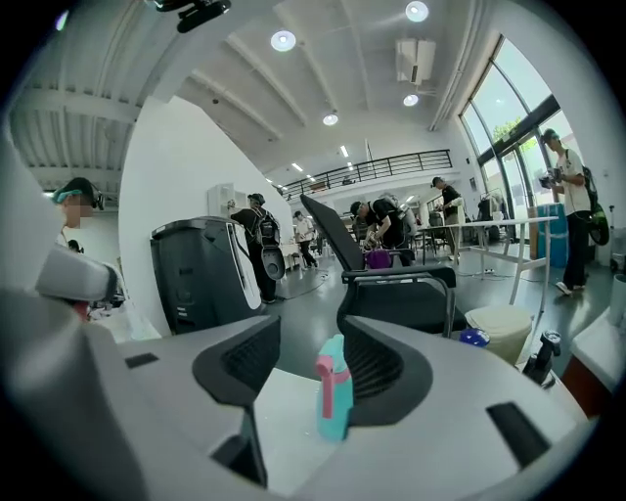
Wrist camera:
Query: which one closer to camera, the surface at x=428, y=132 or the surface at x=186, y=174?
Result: surface at x=186, y=174
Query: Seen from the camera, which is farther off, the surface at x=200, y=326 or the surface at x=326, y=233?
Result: surface at x=200, y=326
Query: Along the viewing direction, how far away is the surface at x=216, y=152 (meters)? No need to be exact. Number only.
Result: 2.3
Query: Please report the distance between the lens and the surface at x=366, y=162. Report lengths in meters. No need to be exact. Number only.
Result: 4.9
